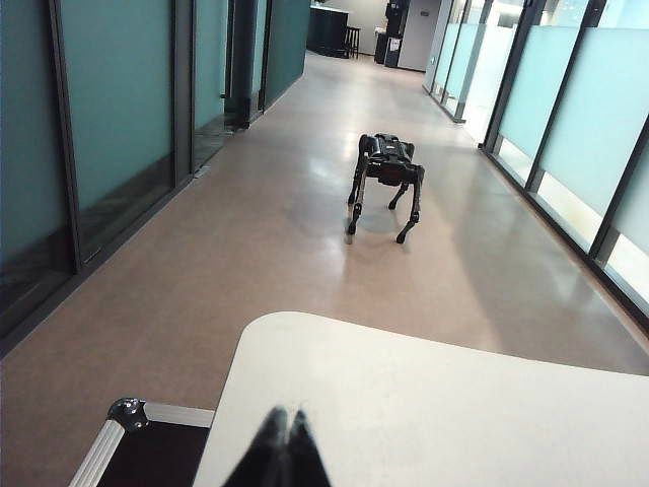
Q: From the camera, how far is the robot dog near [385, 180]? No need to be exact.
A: That's 2.3m.
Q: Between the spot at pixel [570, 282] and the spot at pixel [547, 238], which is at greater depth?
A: The spot at pixel [547, 238] is the farther one.
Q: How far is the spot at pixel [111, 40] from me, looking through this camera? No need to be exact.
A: About 1.7m.
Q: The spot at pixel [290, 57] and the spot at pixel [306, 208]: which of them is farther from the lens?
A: Looks like the spot at pixel [290, 57].
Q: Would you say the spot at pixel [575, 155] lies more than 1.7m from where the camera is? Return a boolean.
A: true
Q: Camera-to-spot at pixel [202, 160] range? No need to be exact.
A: Maybe 3.1m.
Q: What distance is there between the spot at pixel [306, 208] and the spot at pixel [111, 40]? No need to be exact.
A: The distance is about 1.3m.
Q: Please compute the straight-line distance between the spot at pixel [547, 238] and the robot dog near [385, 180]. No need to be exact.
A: Around 1.1m.
